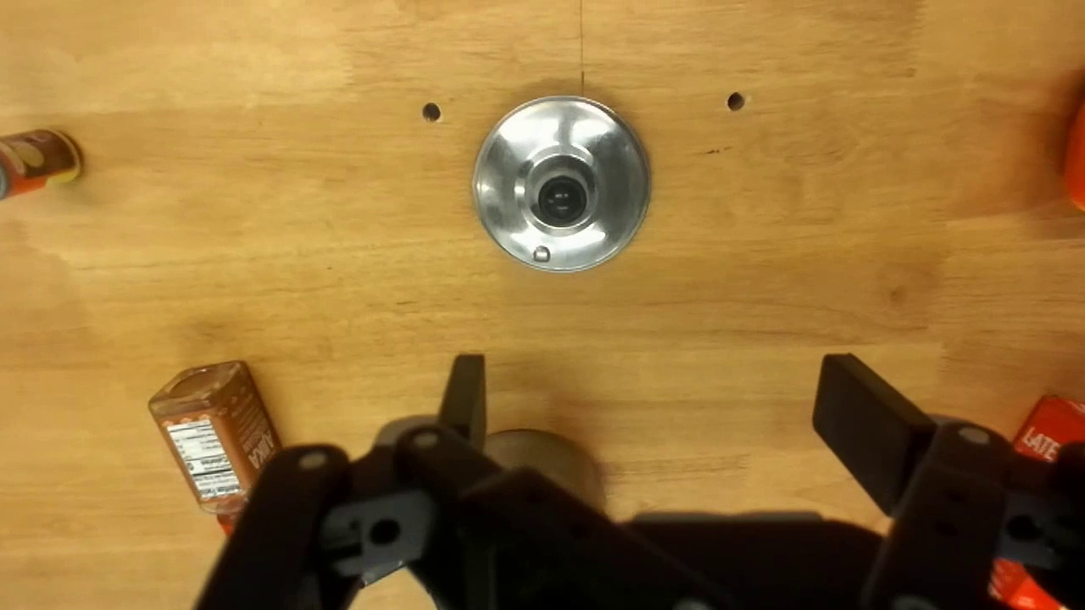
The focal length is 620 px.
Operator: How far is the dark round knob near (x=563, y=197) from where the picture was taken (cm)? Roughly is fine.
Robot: The depth is 32cm.
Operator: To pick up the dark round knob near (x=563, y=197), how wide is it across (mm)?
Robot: Around 25mm, I'd say.
